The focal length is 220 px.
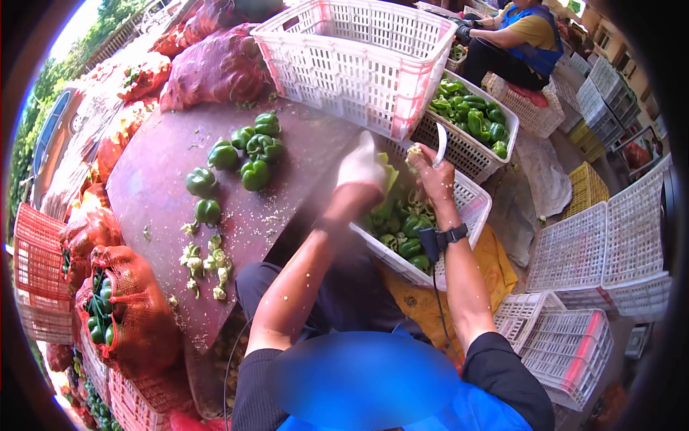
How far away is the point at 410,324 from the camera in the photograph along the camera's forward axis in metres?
0.42

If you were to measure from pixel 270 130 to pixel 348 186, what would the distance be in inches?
16.17

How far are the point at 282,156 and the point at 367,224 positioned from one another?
1.143 feet

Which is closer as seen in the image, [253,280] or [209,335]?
[253,280]

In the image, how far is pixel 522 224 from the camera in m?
0.79

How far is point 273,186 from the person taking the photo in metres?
0.60

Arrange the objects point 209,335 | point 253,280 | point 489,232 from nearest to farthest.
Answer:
point 253,280
point 209,335
point 489,232

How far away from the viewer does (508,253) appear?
2.589ft

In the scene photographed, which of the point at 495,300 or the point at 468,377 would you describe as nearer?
the point at 468,377

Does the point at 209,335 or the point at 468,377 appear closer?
the point at 468,377

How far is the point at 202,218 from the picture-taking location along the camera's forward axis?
52.7 cm

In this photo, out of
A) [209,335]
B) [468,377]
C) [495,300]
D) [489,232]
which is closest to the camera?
[468,377]

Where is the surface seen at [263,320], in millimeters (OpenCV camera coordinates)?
(-112, 145, 283)

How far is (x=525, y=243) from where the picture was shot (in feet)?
2.54

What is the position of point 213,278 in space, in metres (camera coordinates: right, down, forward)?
(-0.365, 0.168, 0.539)

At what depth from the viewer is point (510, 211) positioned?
0.82 metres

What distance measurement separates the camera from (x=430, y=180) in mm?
401

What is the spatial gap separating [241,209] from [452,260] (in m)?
0.55

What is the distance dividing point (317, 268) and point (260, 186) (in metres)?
0.34

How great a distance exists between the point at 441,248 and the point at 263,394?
38.4cm

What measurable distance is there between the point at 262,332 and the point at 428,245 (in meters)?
0.34

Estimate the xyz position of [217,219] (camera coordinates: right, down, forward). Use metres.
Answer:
(-0.354, -0.001, 0.564)

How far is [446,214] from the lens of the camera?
1.274 feet
